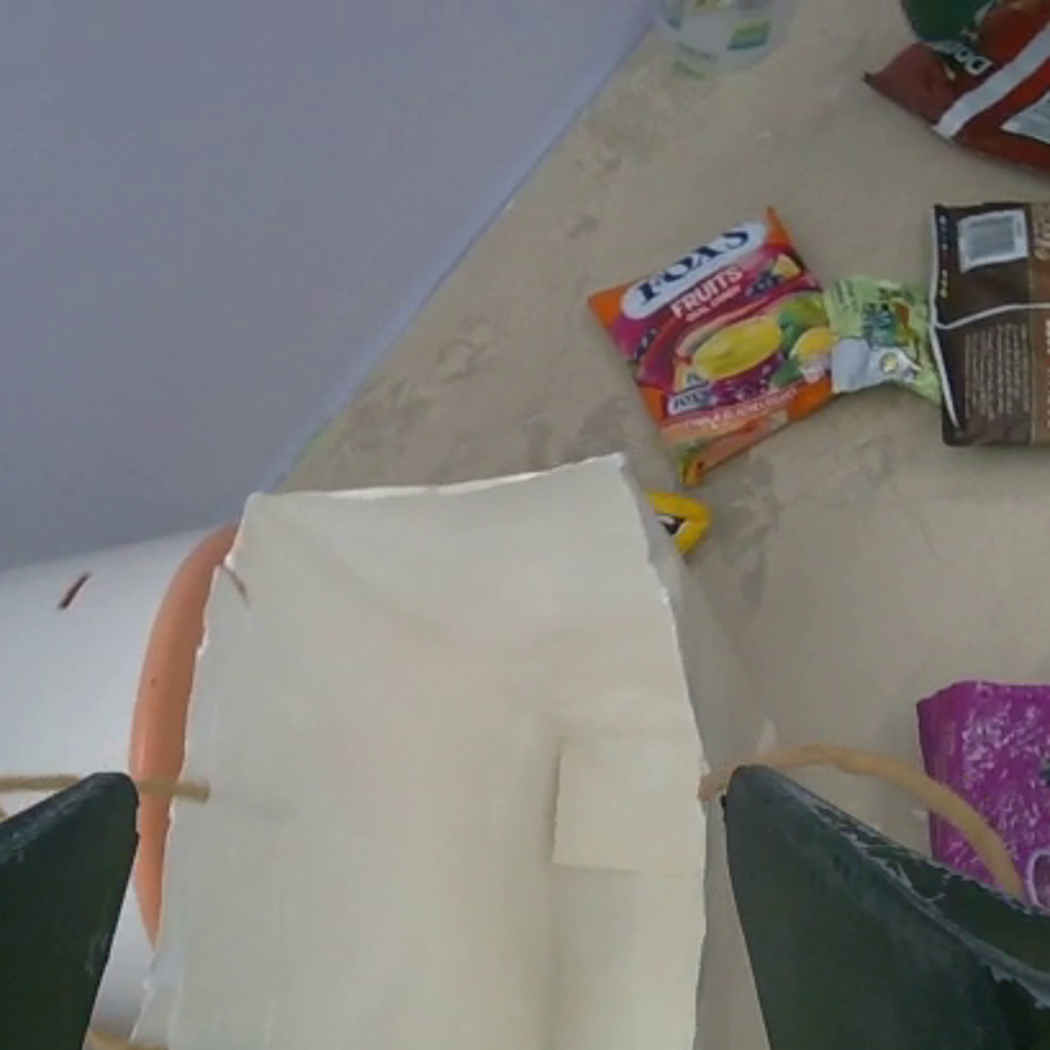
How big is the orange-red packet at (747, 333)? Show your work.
Real size ≈ 11.6 cm
Endpoints: (641, 391), (820, 295)
Size in pixels = √((820 − 641)² + (391 − 295)²) = 203 px
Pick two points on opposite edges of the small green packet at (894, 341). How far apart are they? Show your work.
Real size ≈ 5.2 cm
Endpoints: (834, 347), (929, 338)
Size in pixels = √((929 − 834)² + (347 − 338)²) = 95 px
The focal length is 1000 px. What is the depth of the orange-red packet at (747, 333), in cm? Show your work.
Depth = focal length × real size ÷ size in pixels = 1000 × 11.6 ÷ 203 = 57.1 cm
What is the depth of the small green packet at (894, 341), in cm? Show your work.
Depth = focal length × real size ÷ size in pixels = 1000 × 5.2 ÷ 95 = 54.7 cm
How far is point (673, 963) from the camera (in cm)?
50.7
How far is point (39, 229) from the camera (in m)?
0.534
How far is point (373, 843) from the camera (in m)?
0.380
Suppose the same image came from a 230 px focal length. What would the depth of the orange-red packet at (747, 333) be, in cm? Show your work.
Depth = focal length × real size ÷ size in pixels = 230 × 11.6 ÷ 203 = 13.1 cm
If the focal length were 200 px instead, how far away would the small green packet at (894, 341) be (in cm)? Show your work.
Depth = focal length × real size ÷ size in pixels = 200 × 5.2 ÷ 95 = 10.9 cm
